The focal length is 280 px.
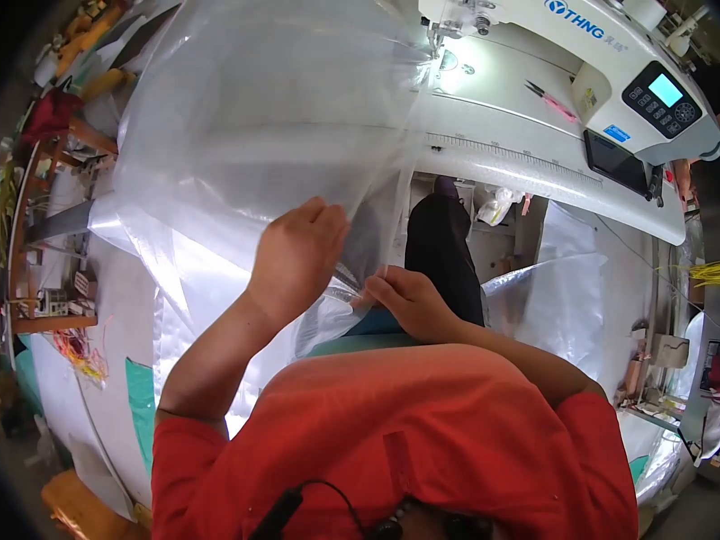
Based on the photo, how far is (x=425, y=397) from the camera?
18.3cm

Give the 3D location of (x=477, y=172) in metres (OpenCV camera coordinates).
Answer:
(0.150, -0.128, 0.321)

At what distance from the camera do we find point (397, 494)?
13.1 cm

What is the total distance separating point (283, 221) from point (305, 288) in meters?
0.057

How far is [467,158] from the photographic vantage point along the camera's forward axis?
309 mm

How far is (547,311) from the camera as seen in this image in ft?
2.179

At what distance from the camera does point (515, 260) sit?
925mm

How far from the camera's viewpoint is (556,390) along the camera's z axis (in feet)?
0.727

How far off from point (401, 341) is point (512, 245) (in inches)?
34.21

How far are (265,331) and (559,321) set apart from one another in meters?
0.780

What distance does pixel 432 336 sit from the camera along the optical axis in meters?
0.277

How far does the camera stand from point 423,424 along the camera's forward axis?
0.170m

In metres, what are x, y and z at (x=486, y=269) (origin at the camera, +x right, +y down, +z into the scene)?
(0.479, -0.004, 0.980)

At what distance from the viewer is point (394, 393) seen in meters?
0.187

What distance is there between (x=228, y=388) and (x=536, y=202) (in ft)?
3.639

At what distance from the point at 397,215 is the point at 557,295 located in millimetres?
645

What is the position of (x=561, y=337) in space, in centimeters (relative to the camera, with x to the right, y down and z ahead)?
(57.6, 19.2, 62.5)
